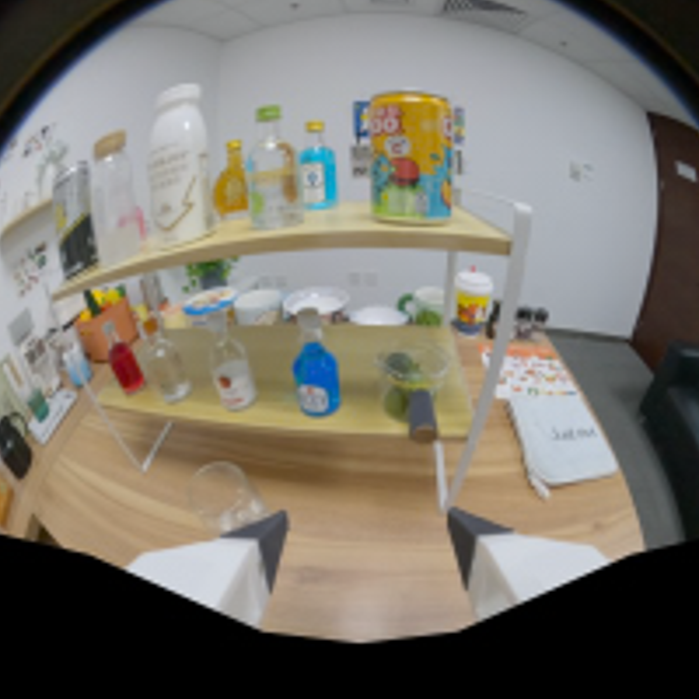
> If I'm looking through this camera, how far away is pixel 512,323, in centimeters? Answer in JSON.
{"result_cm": 18.3}
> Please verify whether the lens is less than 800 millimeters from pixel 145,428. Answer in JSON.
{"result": true}
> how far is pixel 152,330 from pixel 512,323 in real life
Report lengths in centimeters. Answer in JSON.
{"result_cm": 32.3}
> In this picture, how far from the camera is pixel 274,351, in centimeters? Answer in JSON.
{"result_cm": 38.4}
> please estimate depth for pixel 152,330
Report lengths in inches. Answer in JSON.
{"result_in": 10.5}
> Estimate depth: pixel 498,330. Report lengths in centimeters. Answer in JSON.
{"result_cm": 18.9}
